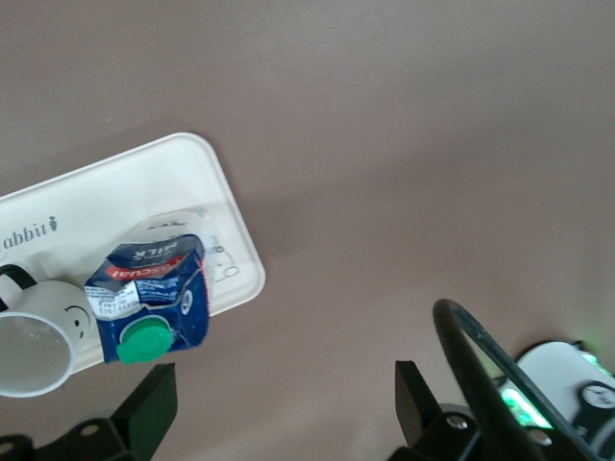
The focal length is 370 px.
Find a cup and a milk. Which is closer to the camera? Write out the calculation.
Cup: pixel (34, 351), depth ≈ 39.9 cm
Milk: pixel (155, 293), depth ≈ 25.5 cm
Comparison: 25.5 < 39.9
Closer: milk
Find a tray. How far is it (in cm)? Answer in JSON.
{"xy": [145, 192], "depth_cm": 41.7}
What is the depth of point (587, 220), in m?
0.575
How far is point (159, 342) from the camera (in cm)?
24.8
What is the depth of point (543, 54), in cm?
47.7
